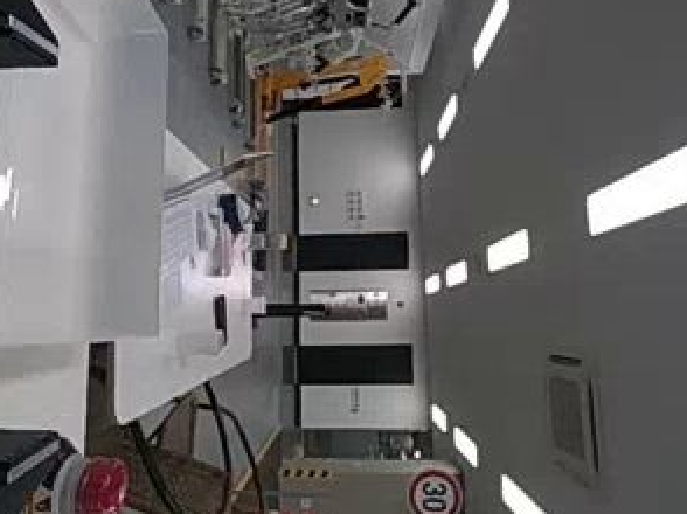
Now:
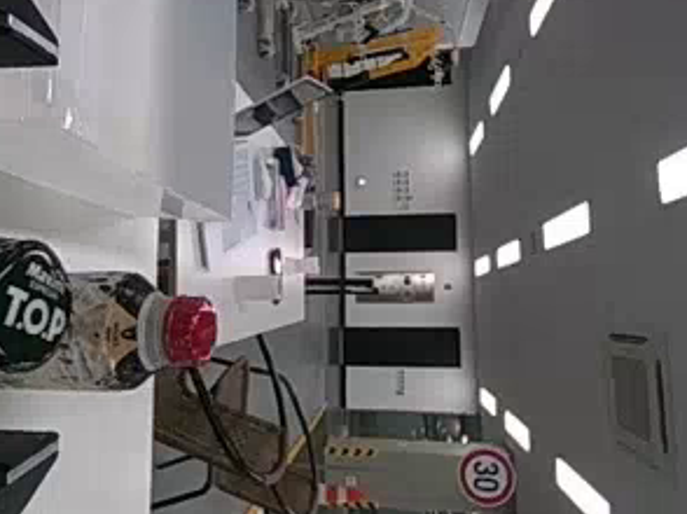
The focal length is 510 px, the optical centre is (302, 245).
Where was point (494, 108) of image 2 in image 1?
[442, 134]
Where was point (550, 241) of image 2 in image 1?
[493, 265]
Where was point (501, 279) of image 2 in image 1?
[450, 298]
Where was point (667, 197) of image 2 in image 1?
[594, 229]
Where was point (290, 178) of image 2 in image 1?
[236, 225]
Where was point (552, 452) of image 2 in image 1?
[499, 468]
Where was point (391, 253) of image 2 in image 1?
[343, 272]
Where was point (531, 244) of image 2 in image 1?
[476, 266]
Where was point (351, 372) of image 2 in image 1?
[306, 391]
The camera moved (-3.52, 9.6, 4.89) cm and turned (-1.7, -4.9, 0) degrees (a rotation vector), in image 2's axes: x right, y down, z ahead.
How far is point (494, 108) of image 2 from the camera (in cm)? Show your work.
Match in image 1: (442, 134)
Lens distortion: small
Corrected for the turn = (442, 134) rotated by (1.7, 4.9, 0) degrees = (491, 115)
Shift in y = 115 - 108 = 7 px, too small to triangulate
Depth: about 788.5 cm
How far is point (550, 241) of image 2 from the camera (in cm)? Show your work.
Match in image 1: (493, 265)
Lens distortion: small
Corrected for the turn = (493, 265) rotated by (1.7, 4.9, 0) degrees = (544, 250)
Shift in y = 250 - 241 = 9 px, too small to triangulate
Depth: about 533.6 cm
